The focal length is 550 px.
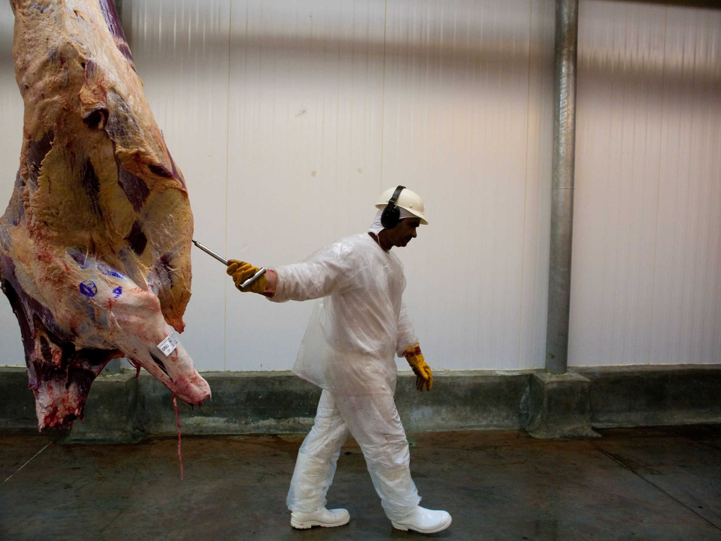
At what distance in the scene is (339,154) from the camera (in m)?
4.11

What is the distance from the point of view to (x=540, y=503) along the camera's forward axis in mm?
3086

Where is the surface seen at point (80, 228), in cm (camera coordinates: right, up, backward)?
(-79, 12, -156)

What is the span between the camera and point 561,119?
13.8 feet

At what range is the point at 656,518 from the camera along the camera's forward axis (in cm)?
295

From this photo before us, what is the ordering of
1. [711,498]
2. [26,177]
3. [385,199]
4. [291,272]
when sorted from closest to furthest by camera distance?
[26,177] → [291,272] → [385,199] → [711,498]

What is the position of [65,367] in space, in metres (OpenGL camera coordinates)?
(-0.91, -0.30, -1.70)

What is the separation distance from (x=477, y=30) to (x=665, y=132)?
1775 millimetres

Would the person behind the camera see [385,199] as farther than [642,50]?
No

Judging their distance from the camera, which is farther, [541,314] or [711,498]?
[541,314]

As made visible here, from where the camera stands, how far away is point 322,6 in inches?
157

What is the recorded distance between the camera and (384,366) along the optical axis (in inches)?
102

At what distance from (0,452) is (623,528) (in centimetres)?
370

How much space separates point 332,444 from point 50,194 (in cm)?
174

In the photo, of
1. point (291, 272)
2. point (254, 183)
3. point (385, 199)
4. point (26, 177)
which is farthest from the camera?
point (254, 183)

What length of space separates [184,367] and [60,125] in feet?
2.40

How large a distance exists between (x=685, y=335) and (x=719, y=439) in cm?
87

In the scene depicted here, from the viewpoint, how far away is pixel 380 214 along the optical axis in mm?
2653

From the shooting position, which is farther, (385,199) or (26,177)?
(385,199)

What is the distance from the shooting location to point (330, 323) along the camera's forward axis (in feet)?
8.52

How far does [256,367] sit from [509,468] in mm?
1897

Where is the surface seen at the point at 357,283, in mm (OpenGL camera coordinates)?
(-14, -61, -2498)

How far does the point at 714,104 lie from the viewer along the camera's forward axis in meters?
4.62
